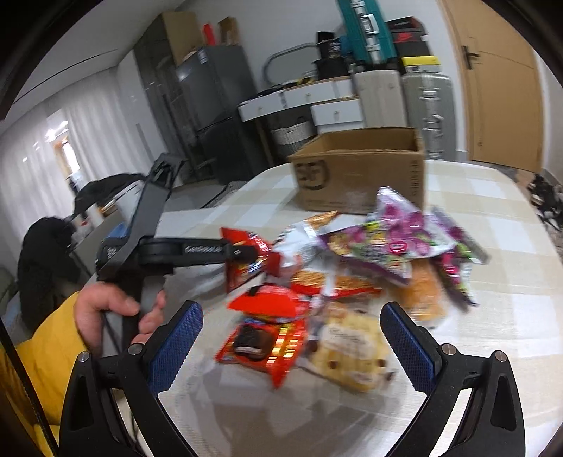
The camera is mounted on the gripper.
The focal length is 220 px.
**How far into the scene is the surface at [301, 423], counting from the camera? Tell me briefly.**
The surface at [301, 423] sits 0.13 metres from the camera.

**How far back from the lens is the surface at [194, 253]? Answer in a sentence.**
From the look of it, the surface at [194, 253] is 0.18 metres from the camera.

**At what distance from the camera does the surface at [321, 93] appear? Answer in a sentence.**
Along the camera's viewing axis, the surface at [321, 93] is 1.35 metres out.

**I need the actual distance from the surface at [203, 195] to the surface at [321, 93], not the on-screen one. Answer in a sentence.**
Going straight from the surface at [203, 195] to the surface at [321, 93] covers 1.81 metres.

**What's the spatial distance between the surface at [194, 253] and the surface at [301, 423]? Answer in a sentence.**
Taking depth into account, the surface at [194, 253] and the surface at [301, 423] are 0.18 metres apart.

